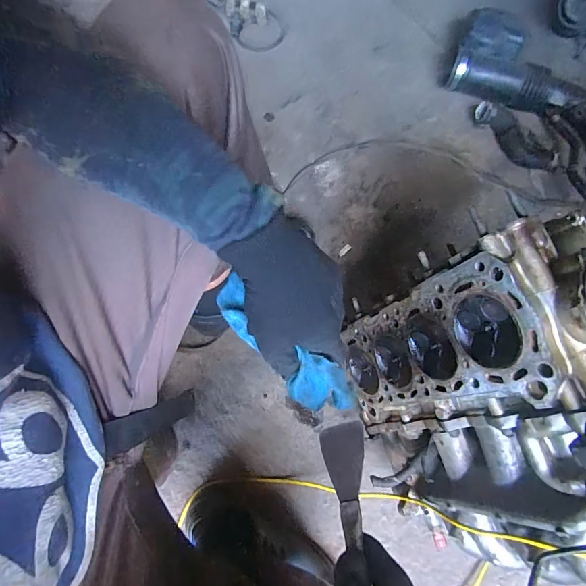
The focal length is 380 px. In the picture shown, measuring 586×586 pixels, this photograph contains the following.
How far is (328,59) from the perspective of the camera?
2.896 ft

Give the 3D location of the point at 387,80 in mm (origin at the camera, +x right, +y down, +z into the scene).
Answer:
(214, -473, 870)

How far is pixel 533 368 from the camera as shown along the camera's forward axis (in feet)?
1.080

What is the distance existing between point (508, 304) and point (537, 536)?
260 mm

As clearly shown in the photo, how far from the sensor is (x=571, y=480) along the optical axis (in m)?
0.327

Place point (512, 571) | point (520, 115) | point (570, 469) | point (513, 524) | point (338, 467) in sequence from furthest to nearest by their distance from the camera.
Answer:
1. point (520, 115)
2. point (512, 571)
3. point (513, 524)
4. point (570, 469)
5. point (338, 467)

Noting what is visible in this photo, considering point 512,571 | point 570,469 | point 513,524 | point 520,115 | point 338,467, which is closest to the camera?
point 338,467

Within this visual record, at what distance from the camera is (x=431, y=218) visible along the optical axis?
776mm

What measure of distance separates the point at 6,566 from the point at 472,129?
3.223 ft

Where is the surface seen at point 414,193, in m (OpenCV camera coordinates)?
(0.256, -0.205, 0.793)

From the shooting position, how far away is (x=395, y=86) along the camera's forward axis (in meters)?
0.864

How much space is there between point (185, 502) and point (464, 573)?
49.2 cm

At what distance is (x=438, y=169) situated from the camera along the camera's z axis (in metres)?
0.803

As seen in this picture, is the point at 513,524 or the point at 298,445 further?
the point at 298,445

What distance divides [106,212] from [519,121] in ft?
2.849

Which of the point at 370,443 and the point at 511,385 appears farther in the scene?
the point at 370,443

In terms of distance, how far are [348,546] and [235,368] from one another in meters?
0.482

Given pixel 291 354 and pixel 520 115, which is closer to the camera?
pixel 291 354

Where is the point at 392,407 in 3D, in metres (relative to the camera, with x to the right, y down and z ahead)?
(0.147, 0.168, 0.543)

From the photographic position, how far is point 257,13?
2.953 ft

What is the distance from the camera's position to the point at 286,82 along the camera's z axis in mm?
868

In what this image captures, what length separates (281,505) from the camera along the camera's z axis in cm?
63.6

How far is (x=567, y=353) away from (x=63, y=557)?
0.424 m
